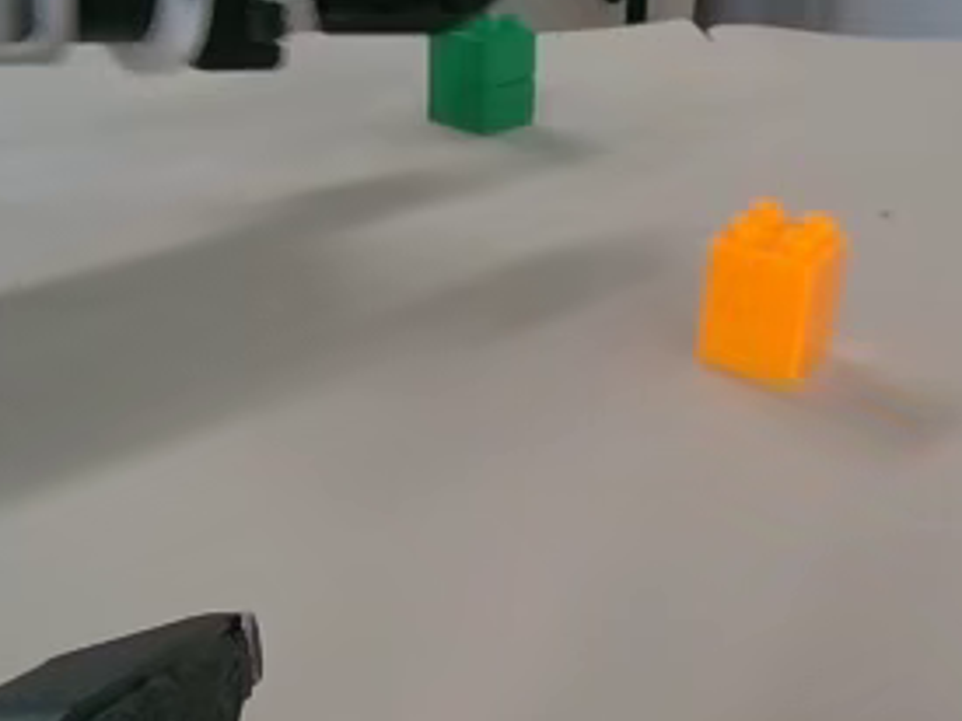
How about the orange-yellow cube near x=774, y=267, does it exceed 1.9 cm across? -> yes
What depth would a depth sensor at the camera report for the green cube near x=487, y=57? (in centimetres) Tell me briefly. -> It's roughly 53.8 cm from the lens.
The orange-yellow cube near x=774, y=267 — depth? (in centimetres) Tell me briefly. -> The depth is 37.8 cm.
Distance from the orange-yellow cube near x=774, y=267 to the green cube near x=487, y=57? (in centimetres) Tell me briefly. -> Roughly 22.1 cm in a straight line.
